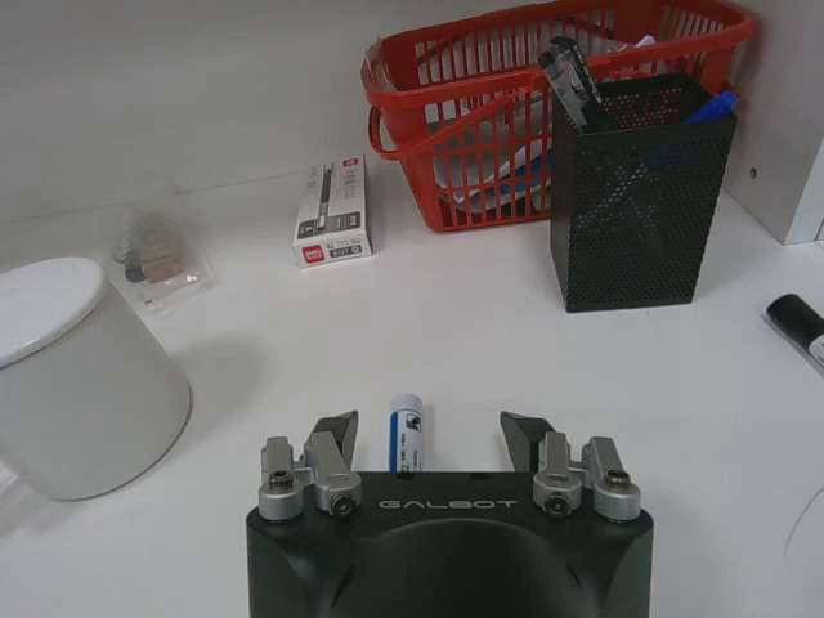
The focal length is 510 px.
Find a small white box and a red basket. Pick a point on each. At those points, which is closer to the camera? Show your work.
Small white box: pixel (335, 214), depth: about 40.0 cm
Red basket: pixel (515, 90), depth: about 29.7 cm
Comparison: 29.7 < 40.0
Answer: red basket
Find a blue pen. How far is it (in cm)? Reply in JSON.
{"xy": [713, 107], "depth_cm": 22.5}
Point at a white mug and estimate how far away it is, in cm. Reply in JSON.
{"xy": [75, 376], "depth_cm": 22.4}
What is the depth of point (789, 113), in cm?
29.4
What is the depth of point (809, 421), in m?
0.224
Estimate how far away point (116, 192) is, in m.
0.544
